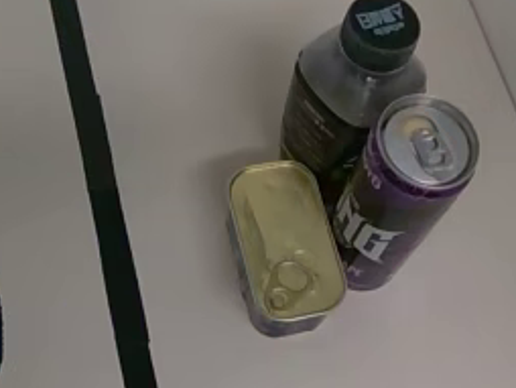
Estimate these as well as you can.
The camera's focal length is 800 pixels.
To slide the black cap at (378, 31) toward the centre of the photo, which side of it should you push on, right or left?
Right
Which side edge, right or left, could the black cap at (378, 31) reach only after the longer sideways trip?
Left
Suppose a fan blew on the can at (415, 167) from the side that faces away from the centre of the picture. Which way would it get pushed, left or right?
Left
Would a person facing the camera need to reach to their right to get the black-capped bottle at (360, 66)?
No
